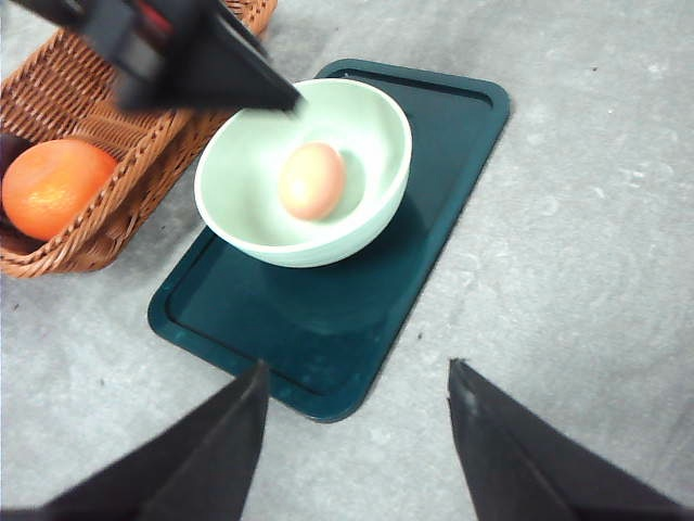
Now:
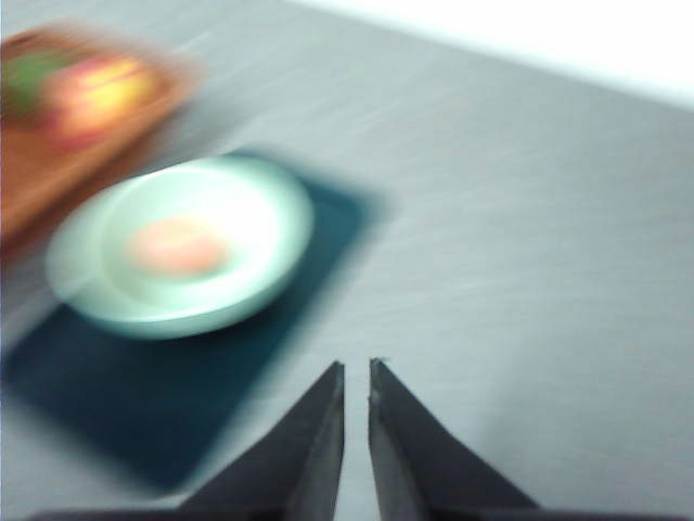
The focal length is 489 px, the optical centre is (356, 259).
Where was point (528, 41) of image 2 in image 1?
out of view
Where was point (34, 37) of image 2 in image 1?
out of view
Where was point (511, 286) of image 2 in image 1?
out of view
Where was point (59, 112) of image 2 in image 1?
hidden
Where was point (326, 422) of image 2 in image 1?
on the gripper
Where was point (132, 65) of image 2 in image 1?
out of view
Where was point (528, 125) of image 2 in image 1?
out of view
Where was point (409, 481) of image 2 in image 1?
on the gripper
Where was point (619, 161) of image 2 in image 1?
out of view
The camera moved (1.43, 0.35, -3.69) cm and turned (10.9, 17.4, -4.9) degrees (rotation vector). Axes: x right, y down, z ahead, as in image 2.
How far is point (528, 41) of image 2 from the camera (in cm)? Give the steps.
Same point in image 1: out of view, so can't triangulate
Estimated depth ≈ 61.4 cm
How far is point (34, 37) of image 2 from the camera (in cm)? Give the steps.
Same point in image 1: out of view, so can't triangulate
Estimated depth ≈ 45.6 cm
